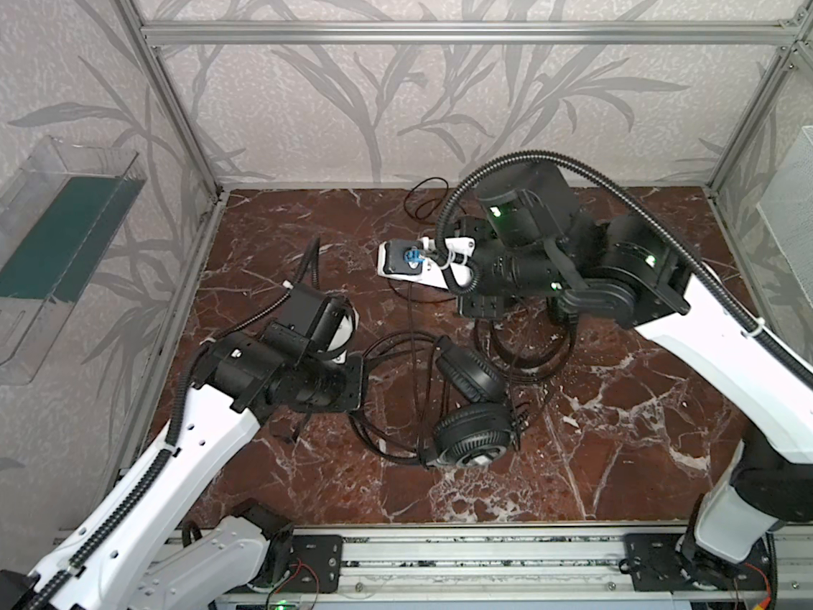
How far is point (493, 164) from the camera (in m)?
0.43
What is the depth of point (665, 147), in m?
1.21
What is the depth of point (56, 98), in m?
0.79
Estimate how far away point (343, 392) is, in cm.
65.2
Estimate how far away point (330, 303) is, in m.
0.59
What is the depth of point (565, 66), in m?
1.05
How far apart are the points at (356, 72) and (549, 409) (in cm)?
72.8
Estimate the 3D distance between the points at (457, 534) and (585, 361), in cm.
36.5
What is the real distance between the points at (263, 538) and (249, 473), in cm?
22.3
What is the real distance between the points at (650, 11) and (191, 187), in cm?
102.2
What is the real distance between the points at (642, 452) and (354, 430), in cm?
48.0
